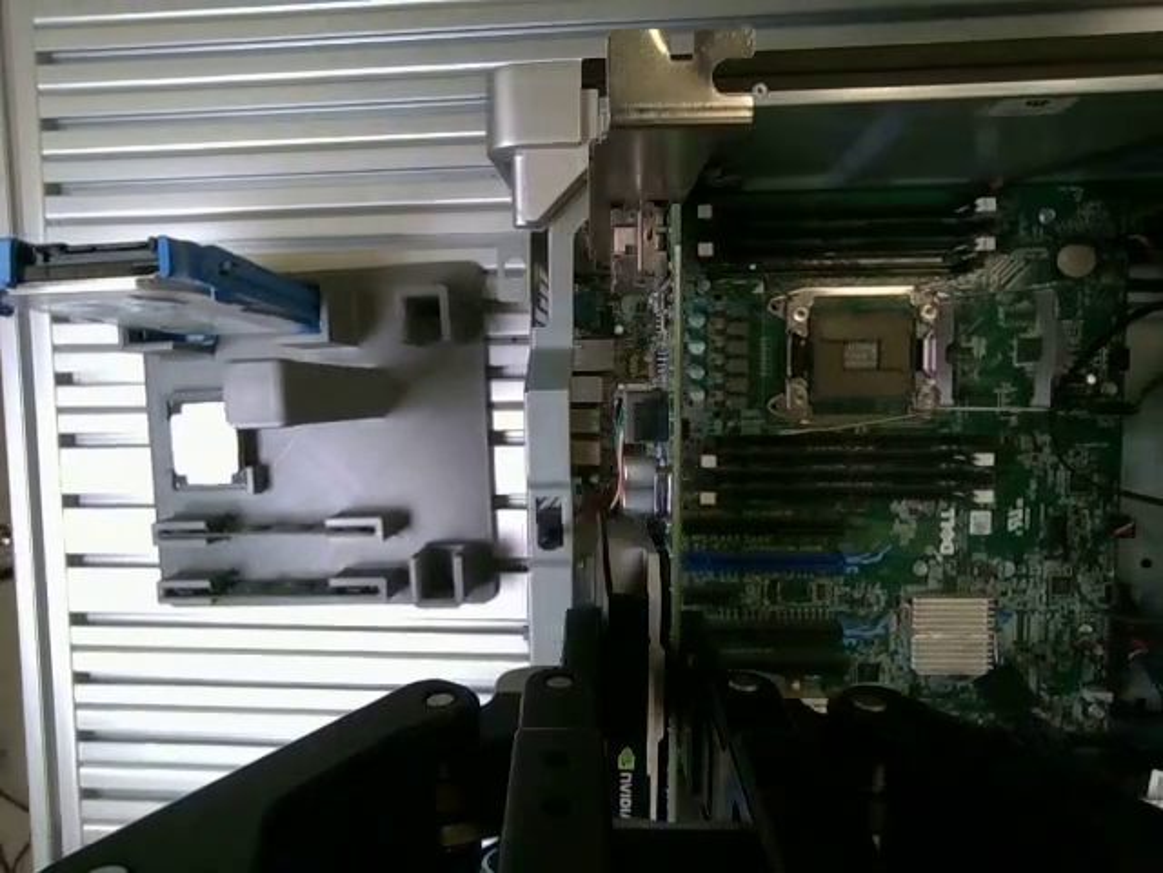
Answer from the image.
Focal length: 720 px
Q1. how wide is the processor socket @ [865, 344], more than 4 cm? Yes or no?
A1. Yes

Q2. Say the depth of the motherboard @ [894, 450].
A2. Approximately 40 cm.

